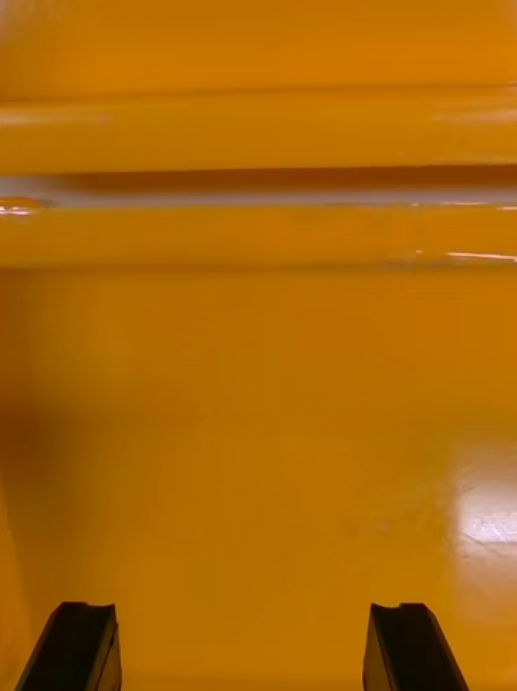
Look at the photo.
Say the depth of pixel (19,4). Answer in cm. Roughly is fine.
17 centimeters.

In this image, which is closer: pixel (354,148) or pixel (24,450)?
Pixel (354,148).

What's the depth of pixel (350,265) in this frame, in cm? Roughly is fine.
14 centimeters.

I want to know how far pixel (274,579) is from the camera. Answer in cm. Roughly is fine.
26 centimeters.

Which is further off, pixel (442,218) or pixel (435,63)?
Pixel (435,63).

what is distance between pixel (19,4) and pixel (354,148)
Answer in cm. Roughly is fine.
13 centimeters.

